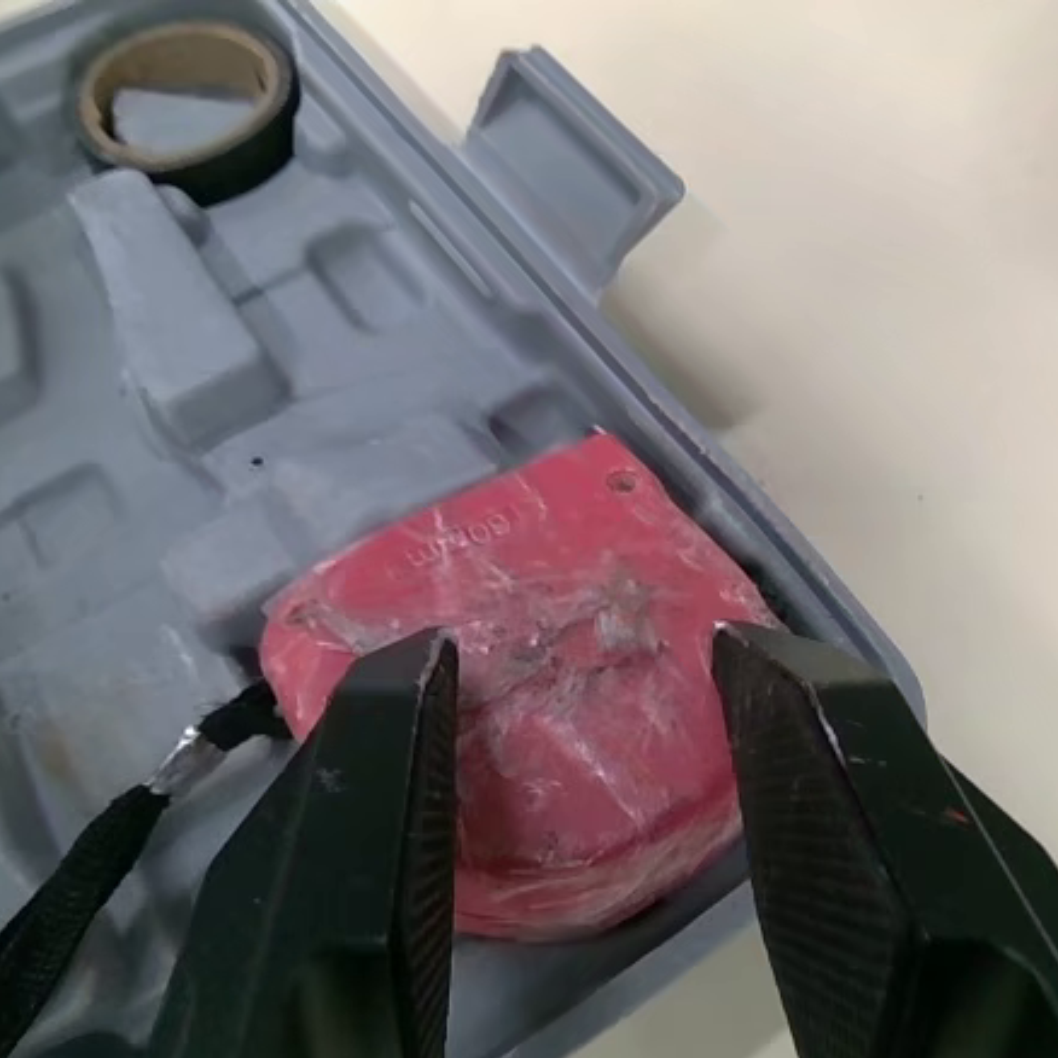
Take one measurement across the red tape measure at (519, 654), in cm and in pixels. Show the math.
Physical size ≈ 5.7 cm
Edge pixels: (403, 517), (700, 867)
Size in pixels = √((700 − 403)² + (867 − 517)²) = 459 px
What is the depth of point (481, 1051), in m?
0.099
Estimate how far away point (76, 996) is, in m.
0.108
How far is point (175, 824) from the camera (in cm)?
12.0
